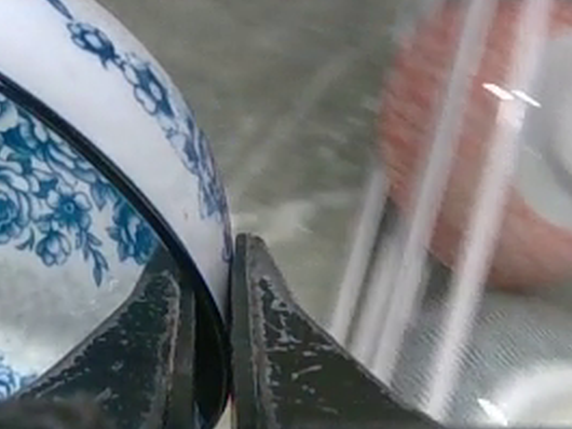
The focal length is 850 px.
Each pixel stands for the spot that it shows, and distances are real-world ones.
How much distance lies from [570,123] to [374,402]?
22.2 centimetres

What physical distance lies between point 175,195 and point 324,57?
26.8cm

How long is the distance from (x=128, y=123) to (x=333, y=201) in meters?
0.27

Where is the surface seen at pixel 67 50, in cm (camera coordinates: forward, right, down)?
(10.9, -2.9, -2.2)

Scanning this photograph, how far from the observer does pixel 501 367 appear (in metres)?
0.29

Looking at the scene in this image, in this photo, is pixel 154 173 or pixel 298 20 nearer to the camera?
pixel 154 173

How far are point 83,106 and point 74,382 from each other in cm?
3.8

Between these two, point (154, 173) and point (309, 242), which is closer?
point (154, 173)

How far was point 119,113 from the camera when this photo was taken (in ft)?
0.36

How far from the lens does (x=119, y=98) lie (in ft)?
0.37

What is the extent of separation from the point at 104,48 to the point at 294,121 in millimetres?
257

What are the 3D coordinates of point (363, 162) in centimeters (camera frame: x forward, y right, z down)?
(37.7, 3.4, -2.3)

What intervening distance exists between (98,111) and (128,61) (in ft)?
0.05

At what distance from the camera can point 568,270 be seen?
312 mm

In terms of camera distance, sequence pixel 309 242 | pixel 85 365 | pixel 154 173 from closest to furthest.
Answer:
pixel 85 365
pixel 154 173
pixel 309 242

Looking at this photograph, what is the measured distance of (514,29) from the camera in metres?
0.29

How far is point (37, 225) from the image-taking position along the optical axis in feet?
0.54

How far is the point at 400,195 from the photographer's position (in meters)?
0.31

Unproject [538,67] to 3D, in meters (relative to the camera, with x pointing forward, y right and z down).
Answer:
(0.283, 0.083, -0.049)

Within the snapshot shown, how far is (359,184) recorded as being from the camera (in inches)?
14.83

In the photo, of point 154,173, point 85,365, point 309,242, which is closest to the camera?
point 85,365

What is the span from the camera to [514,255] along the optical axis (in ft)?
1.00
